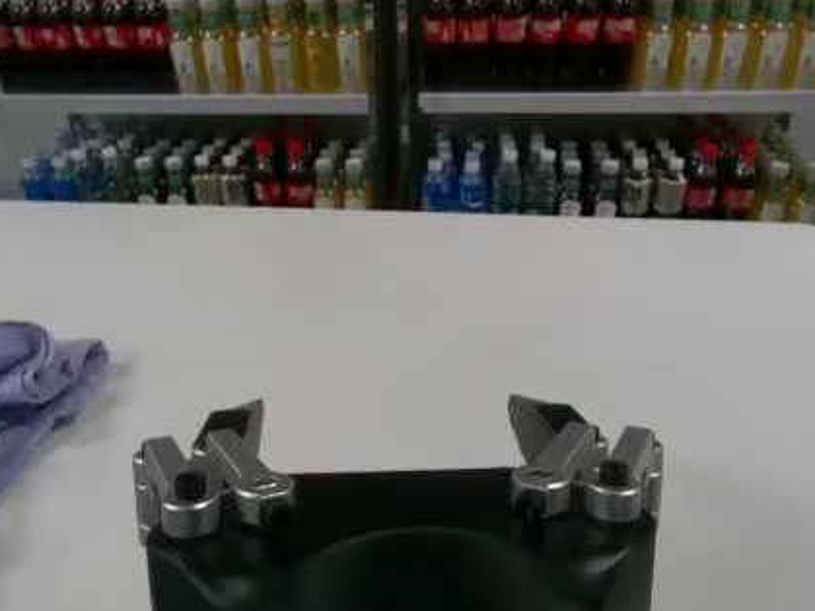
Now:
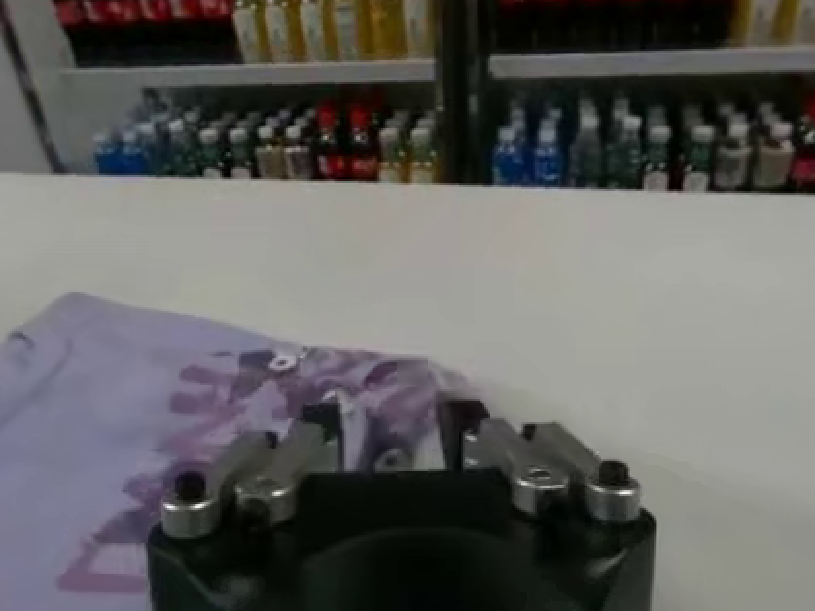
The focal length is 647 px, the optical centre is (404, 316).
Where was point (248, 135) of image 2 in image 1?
[183, 162]
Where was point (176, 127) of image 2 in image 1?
[108, 154]
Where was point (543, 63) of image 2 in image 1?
[467, 100]
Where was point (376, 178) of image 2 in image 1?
[311, 204]
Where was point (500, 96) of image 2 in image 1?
[428, 129]
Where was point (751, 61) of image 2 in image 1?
[649, 103]
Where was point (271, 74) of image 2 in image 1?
[208, 105]
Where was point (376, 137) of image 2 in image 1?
[311, 165]
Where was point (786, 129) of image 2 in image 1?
[680, 163]
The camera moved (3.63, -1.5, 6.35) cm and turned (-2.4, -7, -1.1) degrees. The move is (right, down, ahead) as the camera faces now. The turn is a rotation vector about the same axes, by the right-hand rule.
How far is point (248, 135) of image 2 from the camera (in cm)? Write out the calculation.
In image 1: (183, 162)
Lens distortion: small
Without the rotation = (183, 162) rotated by (2.4, 7, 1.1) degrees = (269, 135)
Parallax in x = 269 − 248 = 21 px
Pixels from centre = 269 − 404 = -135 px
Depth = (focal length × move right − pixels from centre × move ahead) ÷ parallax = (647 × 3.63 − (-135) × 6.35) ÷ 21 = (2348.61 − (-857.25)) ÷ 21 = 3205.86 ÷ 21 = 152.7 cm
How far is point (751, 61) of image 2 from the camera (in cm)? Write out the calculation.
In image 1: (649, 103)
Lens distortion: small
Without the rotation = (649, 103) rotated by (2.4, 7, 1.1) degrees = (754, 65)
Parallax in y = 65 − 61 = 4 px, too small to triangulate
Depth by eye ≈ 115.0 cm
